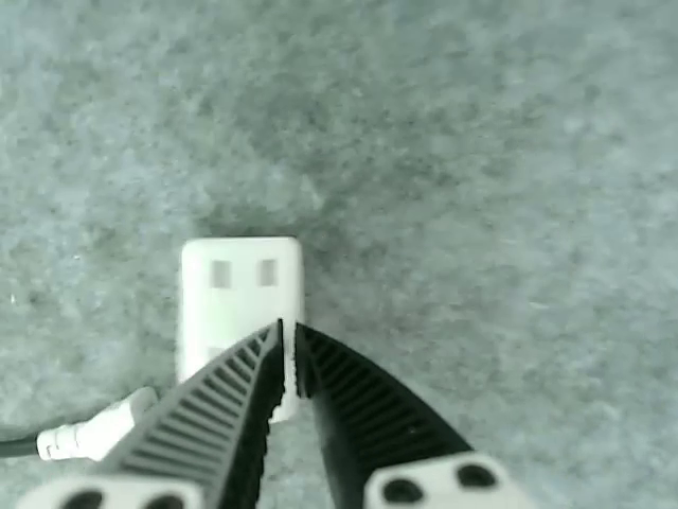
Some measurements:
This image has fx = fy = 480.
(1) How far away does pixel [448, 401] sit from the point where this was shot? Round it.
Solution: 17 cm.
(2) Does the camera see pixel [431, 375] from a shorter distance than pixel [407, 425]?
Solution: No.
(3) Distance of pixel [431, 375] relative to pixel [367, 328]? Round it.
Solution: 3 cm.
